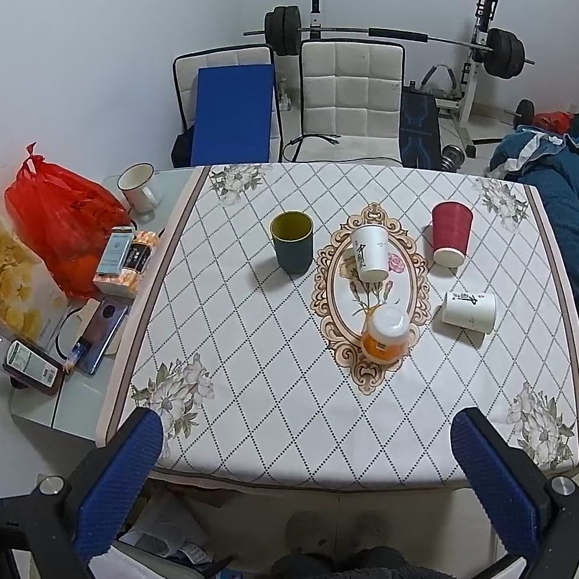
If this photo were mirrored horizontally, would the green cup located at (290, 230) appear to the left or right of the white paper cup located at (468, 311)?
right
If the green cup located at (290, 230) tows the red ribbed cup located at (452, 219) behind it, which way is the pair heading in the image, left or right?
left
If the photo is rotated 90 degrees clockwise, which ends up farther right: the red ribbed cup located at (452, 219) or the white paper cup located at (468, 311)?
the red ribbed cup
